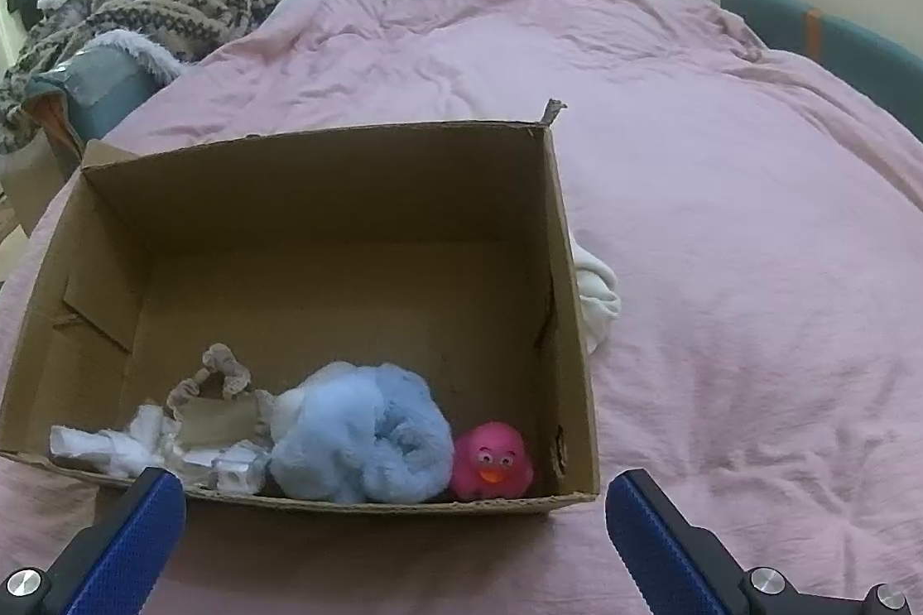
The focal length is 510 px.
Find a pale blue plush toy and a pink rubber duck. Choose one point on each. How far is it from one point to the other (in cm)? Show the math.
Pale blue plush toy: at (363, 434), depth ~ 22.6 cm
Pink rubber duck: at (492, 467), depth ~ 22.7 cm
Offset across the image ~ 6.2 cm
Depth offset = 22.7 - 22.6 = 0.1 cm
Total distance = sqrt(offset across the image**2 + depth offset**2) = sqrt(6.2**2 + 0.1**2) = 6.2 cm
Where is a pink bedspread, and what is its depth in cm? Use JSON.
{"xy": [833, 358], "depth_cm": 26.9}
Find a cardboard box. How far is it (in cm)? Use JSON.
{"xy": [414, 247], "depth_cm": 33.8}
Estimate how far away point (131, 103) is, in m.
0.616
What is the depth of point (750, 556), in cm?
19.2
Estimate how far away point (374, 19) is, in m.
1.264
